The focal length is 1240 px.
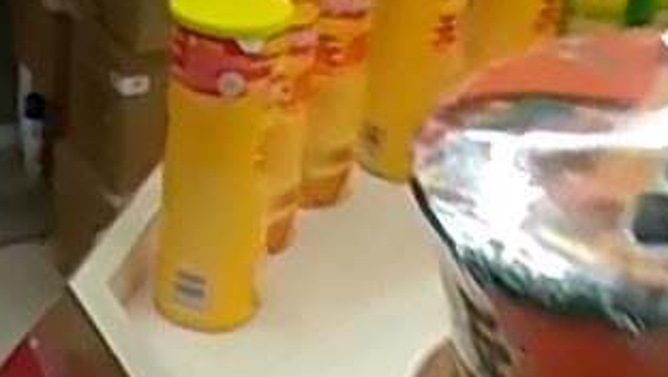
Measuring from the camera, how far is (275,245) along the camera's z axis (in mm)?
858

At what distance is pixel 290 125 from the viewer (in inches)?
30.73

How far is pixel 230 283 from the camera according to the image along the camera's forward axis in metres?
0.766

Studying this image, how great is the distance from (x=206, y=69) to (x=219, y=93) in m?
0.015

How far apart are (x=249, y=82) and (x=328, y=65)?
0.551 feet

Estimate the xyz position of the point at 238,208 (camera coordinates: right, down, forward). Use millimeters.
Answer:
(-56, 12, 736)

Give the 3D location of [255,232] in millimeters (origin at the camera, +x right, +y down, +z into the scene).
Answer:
(-47, 27, 751)

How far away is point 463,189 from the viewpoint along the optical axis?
344mm

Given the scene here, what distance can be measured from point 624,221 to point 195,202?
0.433 m

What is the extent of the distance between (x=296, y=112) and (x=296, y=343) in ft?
0.488

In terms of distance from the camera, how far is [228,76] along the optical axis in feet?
2.241

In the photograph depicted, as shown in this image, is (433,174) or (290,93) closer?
(433,174)

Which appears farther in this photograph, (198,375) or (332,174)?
(332,174)

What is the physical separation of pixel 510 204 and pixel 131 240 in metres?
0.489

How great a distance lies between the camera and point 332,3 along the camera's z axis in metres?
0.820

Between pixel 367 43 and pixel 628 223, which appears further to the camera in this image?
pixel 367 43

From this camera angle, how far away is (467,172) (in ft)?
1.155

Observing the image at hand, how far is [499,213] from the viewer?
1.102 feet

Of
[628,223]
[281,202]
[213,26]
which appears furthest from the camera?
[281,202]

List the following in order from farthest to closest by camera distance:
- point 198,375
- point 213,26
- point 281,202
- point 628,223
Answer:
point 281,202 > point 198,375 > point 213,26 > point 628,223

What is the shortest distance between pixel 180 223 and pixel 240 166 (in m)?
0.060

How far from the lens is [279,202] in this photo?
84.8 centimetres

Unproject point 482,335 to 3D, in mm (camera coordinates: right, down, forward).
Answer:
(41, 40, 350)
